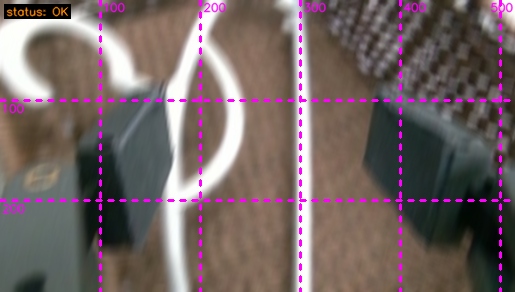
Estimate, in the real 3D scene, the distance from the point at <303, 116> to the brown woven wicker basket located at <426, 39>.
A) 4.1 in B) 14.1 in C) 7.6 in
A
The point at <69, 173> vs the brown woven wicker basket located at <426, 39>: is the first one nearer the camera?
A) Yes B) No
A
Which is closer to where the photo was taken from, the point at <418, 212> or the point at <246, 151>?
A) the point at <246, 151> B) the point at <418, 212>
B
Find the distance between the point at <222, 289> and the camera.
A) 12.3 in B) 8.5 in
B
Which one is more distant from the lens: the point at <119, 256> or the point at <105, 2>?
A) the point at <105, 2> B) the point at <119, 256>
A
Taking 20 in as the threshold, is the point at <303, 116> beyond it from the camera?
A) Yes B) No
B
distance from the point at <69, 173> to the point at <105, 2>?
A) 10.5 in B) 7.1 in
A
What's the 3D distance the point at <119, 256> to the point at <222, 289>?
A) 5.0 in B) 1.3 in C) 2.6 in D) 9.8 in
C
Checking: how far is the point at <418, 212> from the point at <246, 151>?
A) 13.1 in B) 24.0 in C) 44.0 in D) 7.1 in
D
